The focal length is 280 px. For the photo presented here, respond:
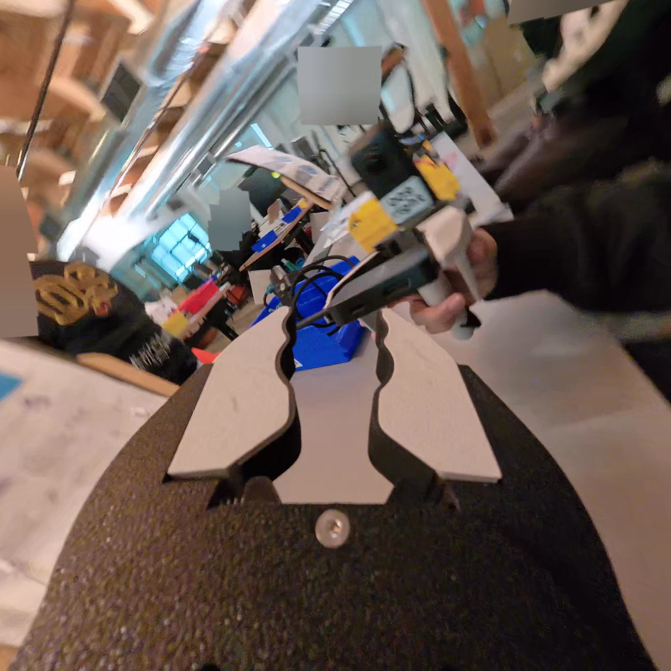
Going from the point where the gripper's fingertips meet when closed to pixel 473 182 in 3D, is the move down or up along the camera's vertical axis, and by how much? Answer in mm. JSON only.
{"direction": "up", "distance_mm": 395}

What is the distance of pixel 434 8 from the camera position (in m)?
2.629

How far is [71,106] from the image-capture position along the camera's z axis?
3239 mm

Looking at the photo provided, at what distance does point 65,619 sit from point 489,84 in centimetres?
563.8

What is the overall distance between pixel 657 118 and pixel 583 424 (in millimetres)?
1070

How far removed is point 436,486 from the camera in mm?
62

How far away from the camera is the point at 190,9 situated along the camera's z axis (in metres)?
2.558

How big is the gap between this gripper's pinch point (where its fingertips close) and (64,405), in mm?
486

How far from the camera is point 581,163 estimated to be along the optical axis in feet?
2.736

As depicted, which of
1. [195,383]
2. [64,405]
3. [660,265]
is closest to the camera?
[195,383]

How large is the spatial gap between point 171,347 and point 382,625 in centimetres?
167.5

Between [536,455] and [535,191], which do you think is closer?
[536,455]

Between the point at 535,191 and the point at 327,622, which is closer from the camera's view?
the point at 327,622

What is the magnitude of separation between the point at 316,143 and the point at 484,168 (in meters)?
1.763

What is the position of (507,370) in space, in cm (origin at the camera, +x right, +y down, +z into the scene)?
(18.4, 3.8, 30.1)

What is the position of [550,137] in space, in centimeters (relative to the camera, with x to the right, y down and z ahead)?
(67.5, -62.1, 88.5)

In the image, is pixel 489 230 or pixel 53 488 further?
pixel 53 488

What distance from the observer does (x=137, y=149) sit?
4.699 meters

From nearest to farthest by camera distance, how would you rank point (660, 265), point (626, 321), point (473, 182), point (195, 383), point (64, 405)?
point (195, 383) < point (660, 265) < point (626, 321) < point (64, 405) < point (473, 182)

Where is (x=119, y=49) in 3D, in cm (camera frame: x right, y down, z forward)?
(-256.1, -339.9, 334.1)

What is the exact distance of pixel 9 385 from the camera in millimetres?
396

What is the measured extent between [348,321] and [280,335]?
6.8cm

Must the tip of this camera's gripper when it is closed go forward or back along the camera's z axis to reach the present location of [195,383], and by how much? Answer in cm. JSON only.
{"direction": "back", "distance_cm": 5.9}

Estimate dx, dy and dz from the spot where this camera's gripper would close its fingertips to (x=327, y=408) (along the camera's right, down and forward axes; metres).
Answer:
(-0.013, 0.126, 0.298)

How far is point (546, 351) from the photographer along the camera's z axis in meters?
0.289

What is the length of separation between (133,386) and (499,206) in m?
0.753

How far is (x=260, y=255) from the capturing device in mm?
3350
